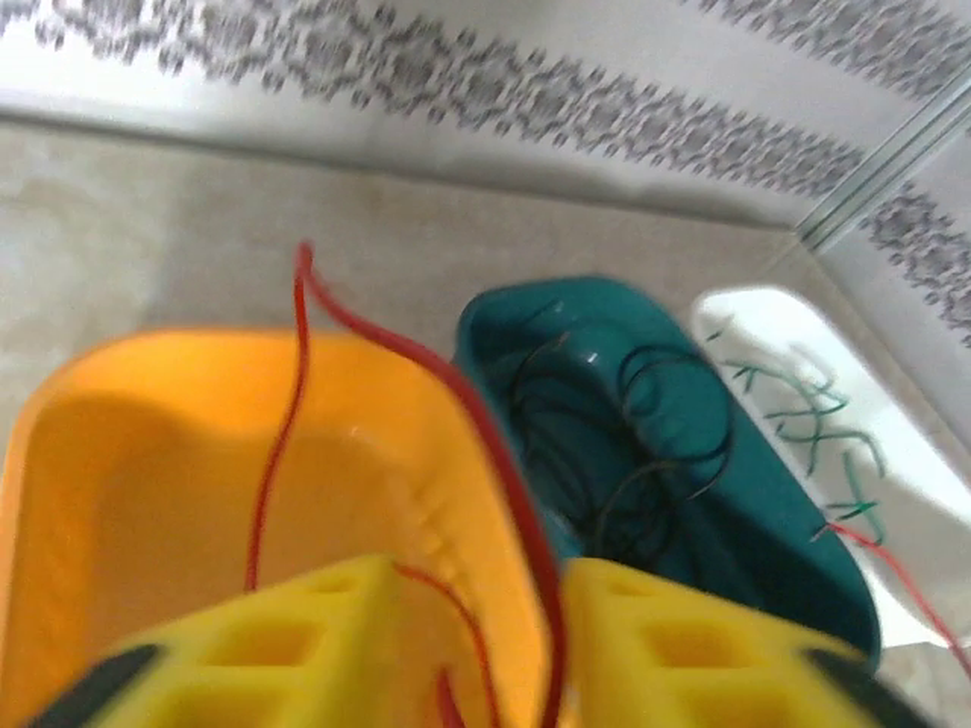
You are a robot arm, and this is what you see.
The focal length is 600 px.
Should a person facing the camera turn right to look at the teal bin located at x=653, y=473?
No

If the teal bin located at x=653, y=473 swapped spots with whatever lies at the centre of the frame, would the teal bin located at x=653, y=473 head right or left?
Left

